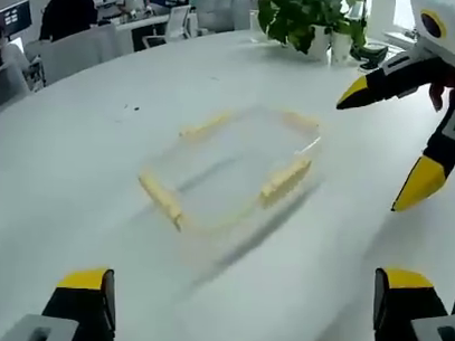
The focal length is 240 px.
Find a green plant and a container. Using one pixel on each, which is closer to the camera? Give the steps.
Green plant: at (288, 13), depth ~ 62.2 cm
Container: at (236, 170), depth ~ 29.9 cm
Compare the depths: 29.9 < 62.2
Closer to the camera: container
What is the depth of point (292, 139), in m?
0.35
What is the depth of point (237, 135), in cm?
35.8
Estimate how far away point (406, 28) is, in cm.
331.9
